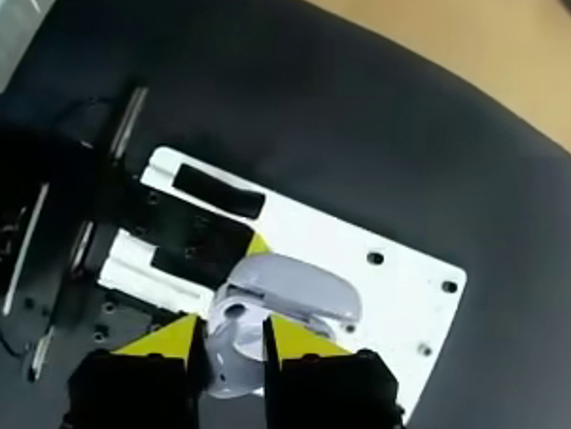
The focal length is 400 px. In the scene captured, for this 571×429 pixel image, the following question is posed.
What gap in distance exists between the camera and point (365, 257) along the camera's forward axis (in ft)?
1.081

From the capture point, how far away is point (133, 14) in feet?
1.034

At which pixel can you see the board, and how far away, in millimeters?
(407, 290), 334 millimeters

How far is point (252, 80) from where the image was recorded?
330 millimetres

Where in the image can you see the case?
(280, 295)

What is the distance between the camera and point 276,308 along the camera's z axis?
13.7 cm

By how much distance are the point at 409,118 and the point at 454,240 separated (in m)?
0.122

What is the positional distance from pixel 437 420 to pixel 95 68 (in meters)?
0.461

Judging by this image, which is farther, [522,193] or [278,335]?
[522,193]

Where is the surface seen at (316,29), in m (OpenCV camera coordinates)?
(0.031, -0.171, 0.345)

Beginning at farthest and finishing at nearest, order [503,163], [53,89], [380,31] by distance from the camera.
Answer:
[380,31], [503,163], [53,89]

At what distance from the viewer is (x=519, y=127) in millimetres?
376

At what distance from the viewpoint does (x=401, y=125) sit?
351 millimetres

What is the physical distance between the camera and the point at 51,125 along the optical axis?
0.974ft

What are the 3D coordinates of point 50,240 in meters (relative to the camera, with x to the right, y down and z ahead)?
(-0.086, 0.012, 0.130)

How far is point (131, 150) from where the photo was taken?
0.308 meters

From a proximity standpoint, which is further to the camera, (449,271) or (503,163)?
(503,163)

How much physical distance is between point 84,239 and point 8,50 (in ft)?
0.832

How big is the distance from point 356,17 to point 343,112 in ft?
3.272
